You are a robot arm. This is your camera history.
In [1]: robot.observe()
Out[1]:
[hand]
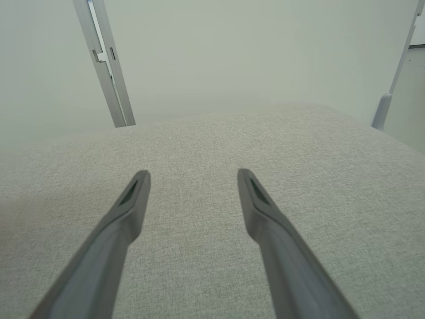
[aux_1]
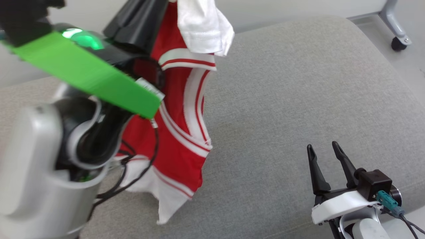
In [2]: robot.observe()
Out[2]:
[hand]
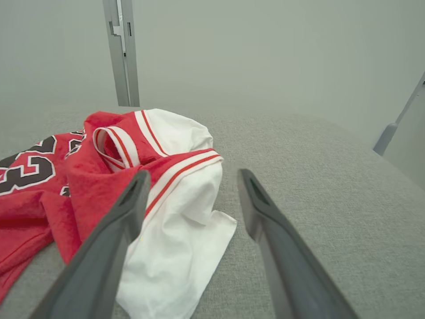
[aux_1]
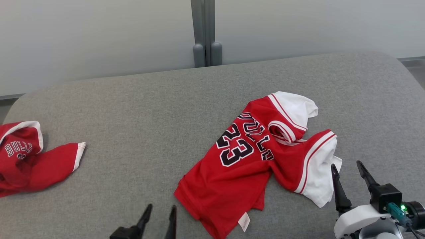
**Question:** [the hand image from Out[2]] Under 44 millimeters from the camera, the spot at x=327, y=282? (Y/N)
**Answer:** N.

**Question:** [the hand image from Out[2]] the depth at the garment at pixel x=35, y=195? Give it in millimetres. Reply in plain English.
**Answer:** Measured from the camera, the garment at pixel x=35, y=195 is 163 millimeters away.

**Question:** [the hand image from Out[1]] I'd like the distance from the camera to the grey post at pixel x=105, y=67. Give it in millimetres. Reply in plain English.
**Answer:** The grey post at pixel x=105, y=67 sits 649 millimeters from the camera.

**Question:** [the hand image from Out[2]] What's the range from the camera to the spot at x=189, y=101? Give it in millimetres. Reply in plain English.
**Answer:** The range from the camera to the spot at x=189, y=101 is 761 millimeters.

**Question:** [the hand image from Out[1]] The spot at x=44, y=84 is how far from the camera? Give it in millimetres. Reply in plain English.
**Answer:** By my estimate, the spot at x=44, y=84 is 635 millimeters from the camera.

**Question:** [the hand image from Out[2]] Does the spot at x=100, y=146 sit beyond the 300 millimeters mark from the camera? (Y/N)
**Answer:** N.

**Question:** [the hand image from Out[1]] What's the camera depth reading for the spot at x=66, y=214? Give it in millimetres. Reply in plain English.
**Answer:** Relative to the camera, the spot at x=66, y=214 sits at a depth of 236 millimeters.

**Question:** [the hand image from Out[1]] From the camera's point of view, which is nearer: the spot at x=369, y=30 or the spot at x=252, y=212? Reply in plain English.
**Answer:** Between the spot at x=369, y=30 and the spot at x=252, y=212, the one more in the foreground is the spot at x=252, y=212.

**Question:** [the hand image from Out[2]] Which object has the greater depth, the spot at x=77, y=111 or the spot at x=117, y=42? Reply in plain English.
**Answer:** Of the spot at x=77, y=111 and the spot at x=117, y=42, the more remote from the camera is the spot at x=117, y=42.

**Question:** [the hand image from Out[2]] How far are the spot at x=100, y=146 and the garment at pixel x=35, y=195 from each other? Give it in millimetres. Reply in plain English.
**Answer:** The Euclidean distance from the spot at x=100, y=146 to the garment at pixel x=35, y=195 measures 82 millimeters.

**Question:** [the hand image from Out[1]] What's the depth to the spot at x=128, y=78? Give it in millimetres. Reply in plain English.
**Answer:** Along the camera's viewing axis, the spot at x=128, y=78 is 683 millimeters out.

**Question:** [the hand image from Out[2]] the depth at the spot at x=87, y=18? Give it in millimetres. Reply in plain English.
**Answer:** The spot at x=87, y=18 lies at roughly 577 millimeters from the camera.

